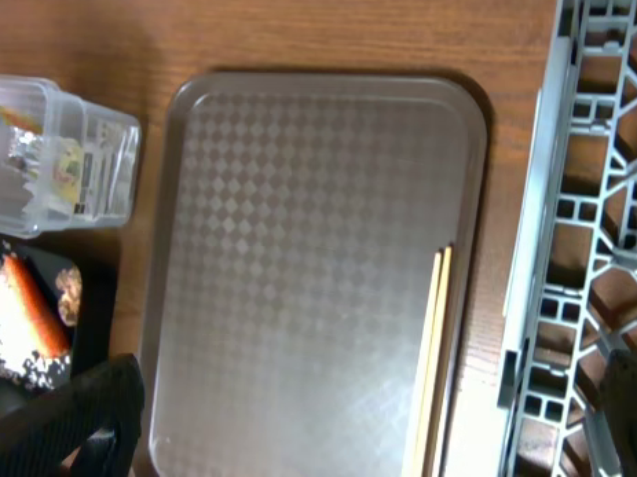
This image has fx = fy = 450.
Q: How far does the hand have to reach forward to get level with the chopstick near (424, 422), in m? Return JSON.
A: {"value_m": 0.17}
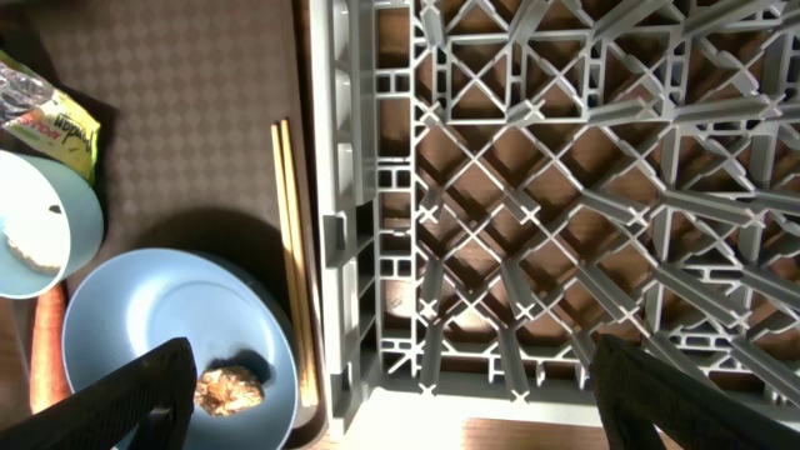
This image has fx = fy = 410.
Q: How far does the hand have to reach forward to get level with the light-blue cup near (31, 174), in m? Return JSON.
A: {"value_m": 0.25}
